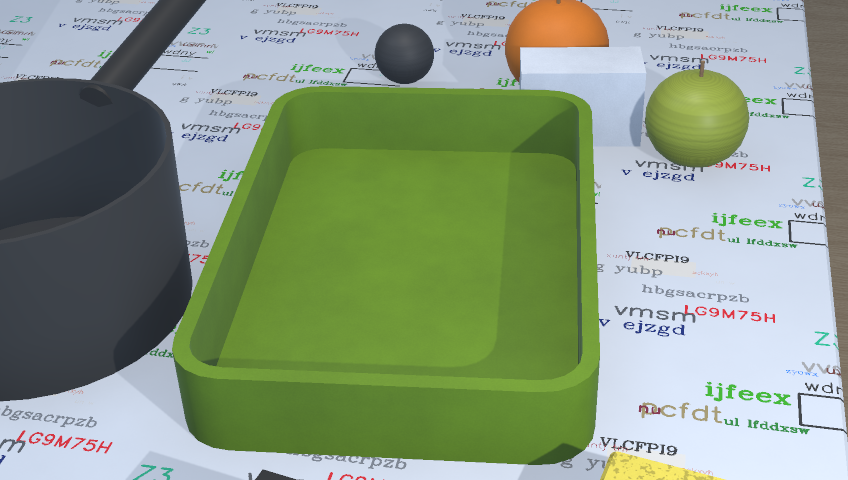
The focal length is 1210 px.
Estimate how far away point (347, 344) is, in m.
0.63
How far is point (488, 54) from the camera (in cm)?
91.3
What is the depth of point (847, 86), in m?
2.53
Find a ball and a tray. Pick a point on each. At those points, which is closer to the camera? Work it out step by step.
Ball: at (404, 53), depth ≈ 84.8 cm
Tray: at (403, 281), depth ≈ 67.4 cm
Depths: 67.4 < 84.8
Closer: tray
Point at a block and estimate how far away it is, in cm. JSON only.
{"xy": [595, 84], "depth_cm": 77.0}
